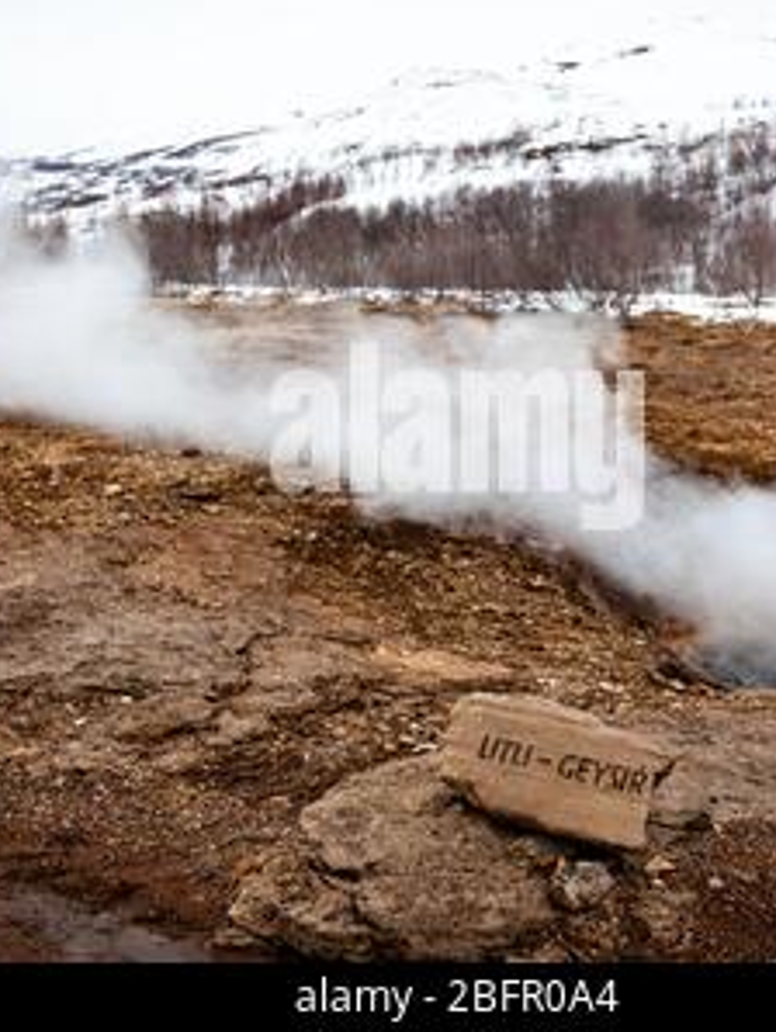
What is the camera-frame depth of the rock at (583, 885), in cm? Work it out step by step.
Opposite edges: (550, 884), (614, 884)
True size across the line of sight ≈ 16.5 cm
Apparent size = 614 - 550 = 64 px
Focal length ≈ 1290 px
Distance = focal length · true size / apparent size = 1290 · 16.5 / 64 = 332.6 cm
